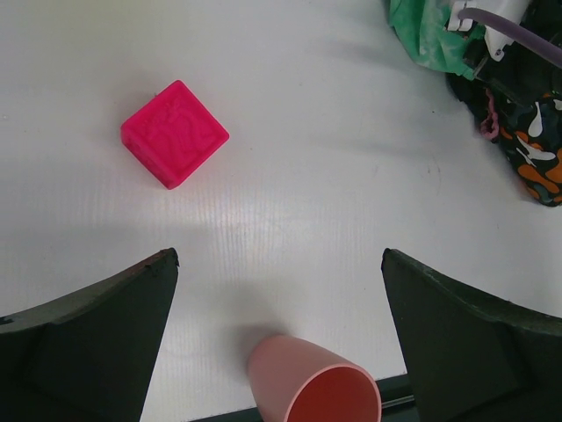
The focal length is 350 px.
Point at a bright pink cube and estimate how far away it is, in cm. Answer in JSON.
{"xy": [174, 134], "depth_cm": 22.9}
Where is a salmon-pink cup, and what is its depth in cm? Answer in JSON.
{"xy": [301, 382], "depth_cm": 21.5}
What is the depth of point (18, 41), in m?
0.233
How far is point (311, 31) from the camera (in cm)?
32.7
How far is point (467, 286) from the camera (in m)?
0.101
